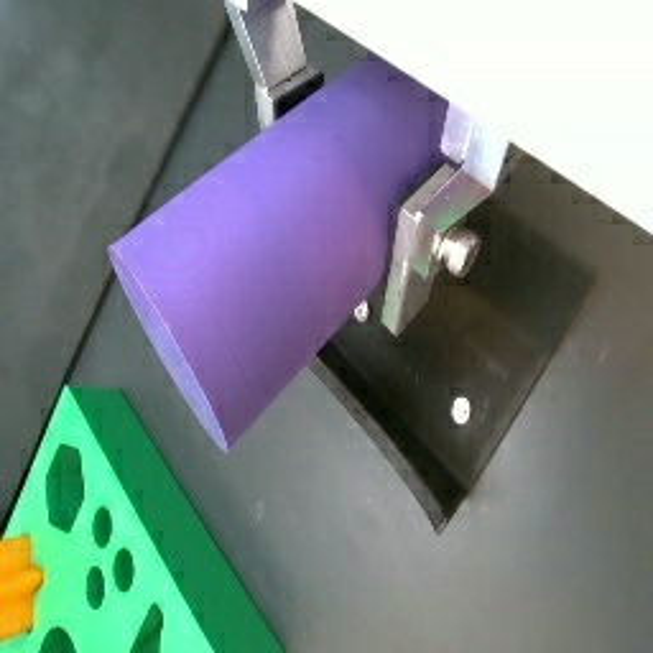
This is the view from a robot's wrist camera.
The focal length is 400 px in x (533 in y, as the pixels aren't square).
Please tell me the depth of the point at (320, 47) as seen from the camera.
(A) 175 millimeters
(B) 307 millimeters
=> (B) 307 millimeters
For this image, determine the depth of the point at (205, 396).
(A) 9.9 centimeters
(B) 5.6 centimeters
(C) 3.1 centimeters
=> (A) 9.9 centimeters
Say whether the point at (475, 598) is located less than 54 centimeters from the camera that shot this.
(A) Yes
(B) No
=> (A) Yes
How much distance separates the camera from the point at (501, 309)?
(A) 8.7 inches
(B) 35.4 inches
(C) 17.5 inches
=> (A) 8.7 inches
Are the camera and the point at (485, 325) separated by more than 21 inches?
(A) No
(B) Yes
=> (A) No
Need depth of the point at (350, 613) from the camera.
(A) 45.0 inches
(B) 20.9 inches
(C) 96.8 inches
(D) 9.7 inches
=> (D) 9.7 inches
